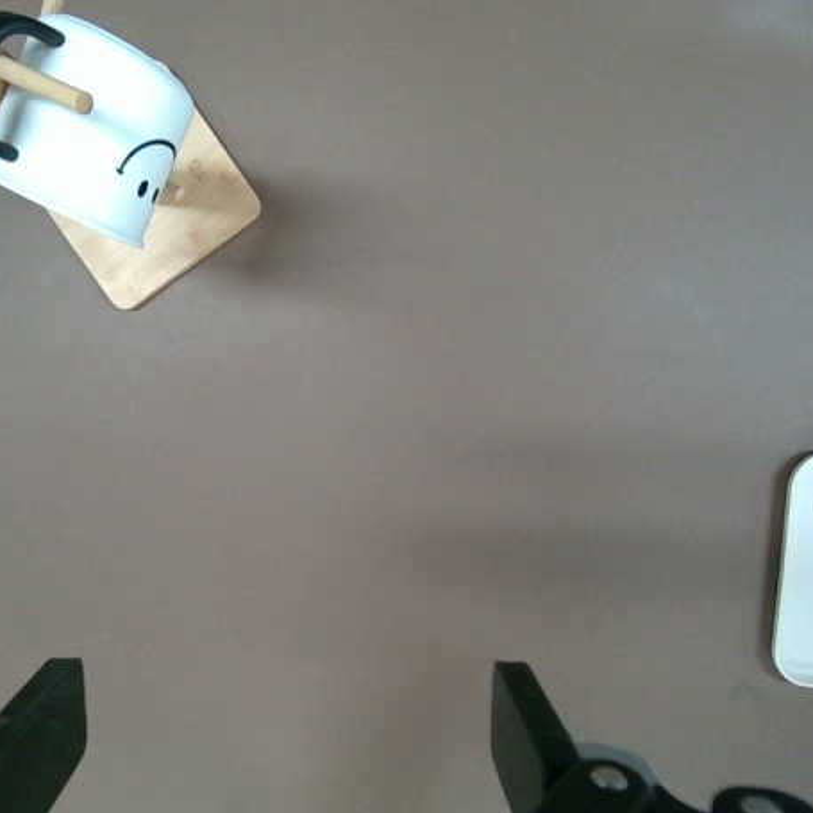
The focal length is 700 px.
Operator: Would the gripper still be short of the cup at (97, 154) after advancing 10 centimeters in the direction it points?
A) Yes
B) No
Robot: A)
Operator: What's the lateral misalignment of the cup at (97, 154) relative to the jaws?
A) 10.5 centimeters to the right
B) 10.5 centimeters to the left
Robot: B)
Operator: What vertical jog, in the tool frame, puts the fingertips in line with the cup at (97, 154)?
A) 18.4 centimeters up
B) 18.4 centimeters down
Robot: A)
